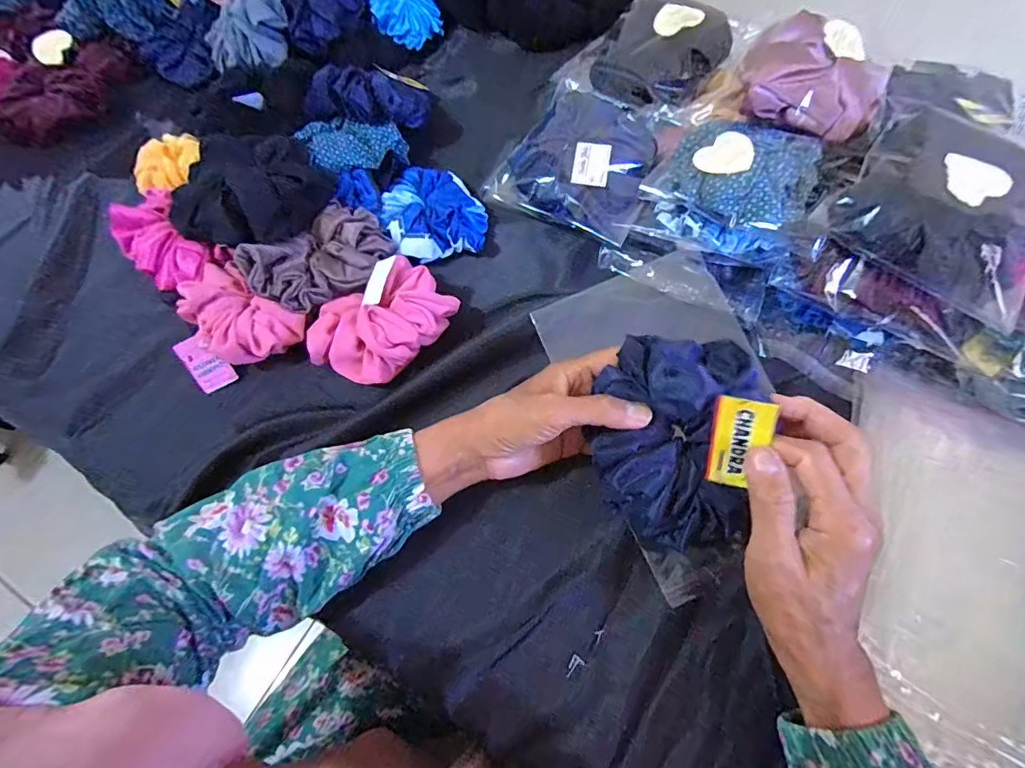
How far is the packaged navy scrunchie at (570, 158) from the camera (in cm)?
47.2
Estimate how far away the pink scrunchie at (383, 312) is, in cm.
41.8
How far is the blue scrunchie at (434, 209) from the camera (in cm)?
48.1
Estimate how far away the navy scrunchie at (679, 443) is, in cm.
31.3
